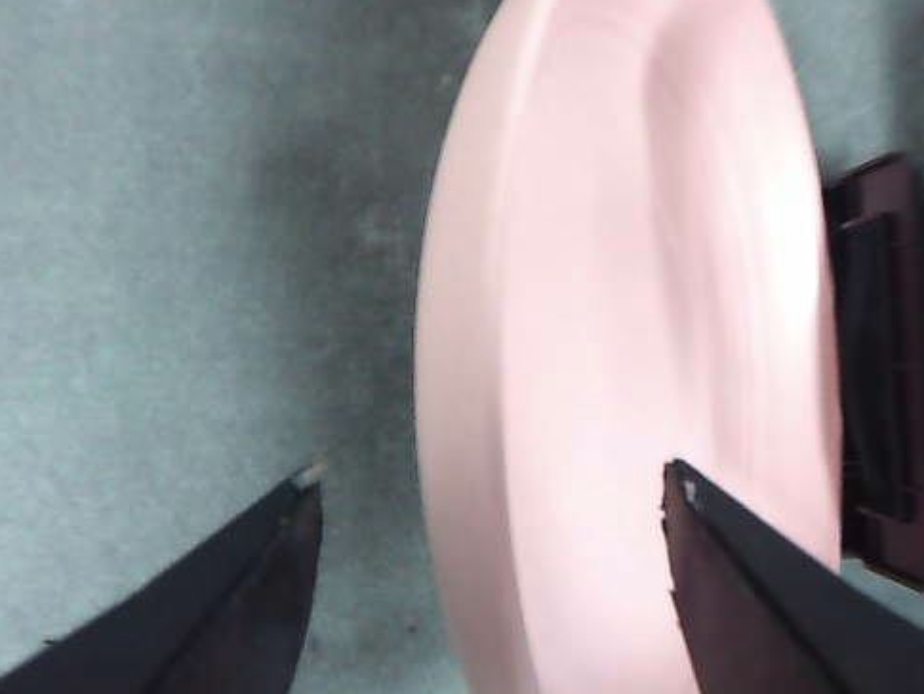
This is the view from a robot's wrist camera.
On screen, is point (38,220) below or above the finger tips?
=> above
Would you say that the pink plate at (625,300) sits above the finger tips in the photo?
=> yes
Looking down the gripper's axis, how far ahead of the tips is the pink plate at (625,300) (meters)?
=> 0.109 m
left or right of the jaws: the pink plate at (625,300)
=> right
